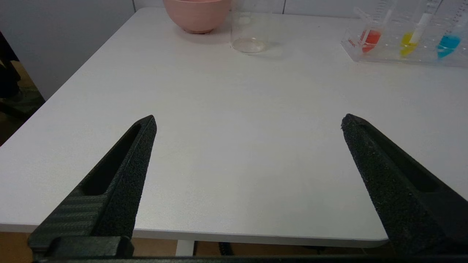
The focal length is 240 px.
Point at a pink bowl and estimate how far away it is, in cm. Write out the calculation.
Position in the image: (199, 15)
Edges: (169, 16), (225, 16)
Apparent size = 225 - 169 = 56 px
Actual size: about 11.4 cm
Distance = focal length * actual size / apparent size = 240 * 11.4 / 56 = 48.9 cm
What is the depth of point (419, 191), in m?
0.07
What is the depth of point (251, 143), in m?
0.29
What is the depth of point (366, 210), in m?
0.23
